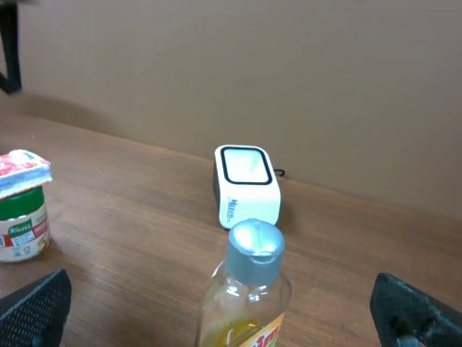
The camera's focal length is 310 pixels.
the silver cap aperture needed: 0.03 m
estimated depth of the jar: 0.33 m
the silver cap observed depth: 0.16 m
